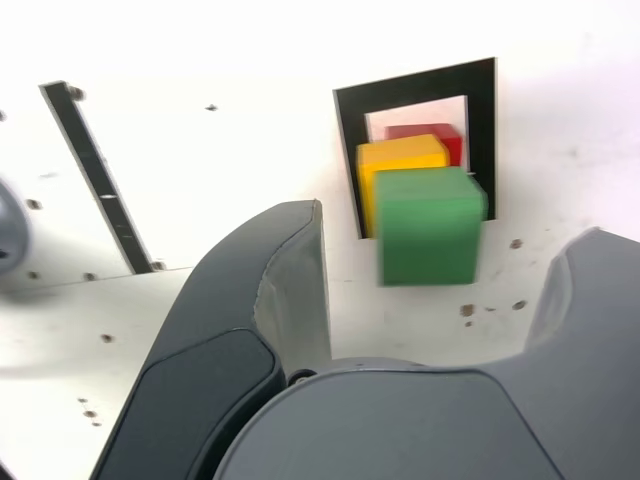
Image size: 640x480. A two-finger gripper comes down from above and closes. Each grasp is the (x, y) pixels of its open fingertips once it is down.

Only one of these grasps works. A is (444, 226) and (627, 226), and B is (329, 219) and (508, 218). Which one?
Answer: B

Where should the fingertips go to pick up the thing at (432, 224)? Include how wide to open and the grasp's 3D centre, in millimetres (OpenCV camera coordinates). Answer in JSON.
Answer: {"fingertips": [[349, 217], [487, 204]], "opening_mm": 63, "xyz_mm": [47, -14, 181]}

